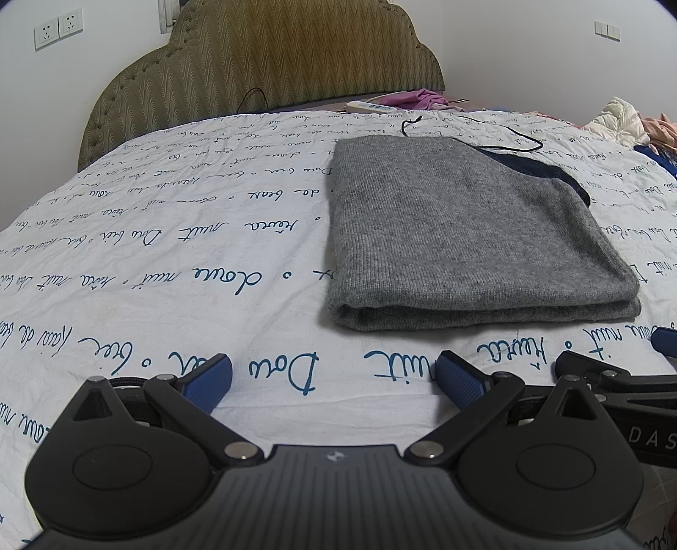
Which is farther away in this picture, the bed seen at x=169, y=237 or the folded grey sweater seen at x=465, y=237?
the bed
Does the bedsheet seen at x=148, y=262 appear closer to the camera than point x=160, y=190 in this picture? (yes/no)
yes
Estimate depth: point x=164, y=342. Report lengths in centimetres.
15.0 centimetres
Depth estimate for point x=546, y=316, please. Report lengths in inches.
5.9 inches
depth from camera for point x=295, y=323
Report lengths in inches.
6.5 inches
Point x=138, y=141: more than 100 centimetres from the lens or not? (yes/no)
no
